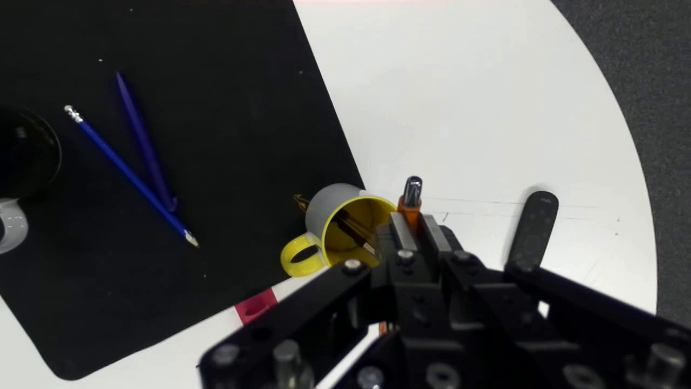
Quick one: depth of the black remote seen at (536, 224)? A rough figure will do.

19 inches

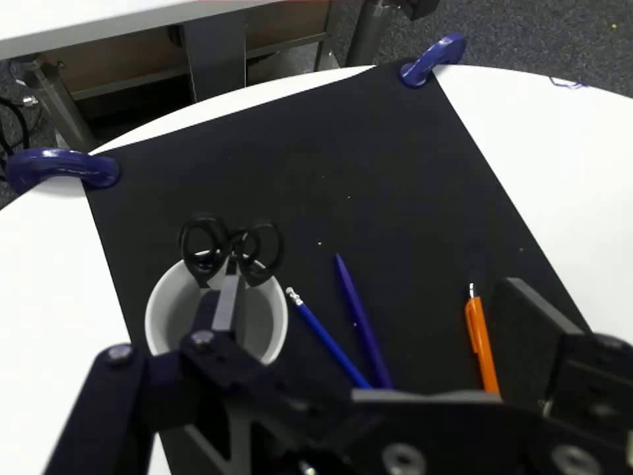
Quick one: depth of pixel (436, 72)? A rough figure will do.

20 inches

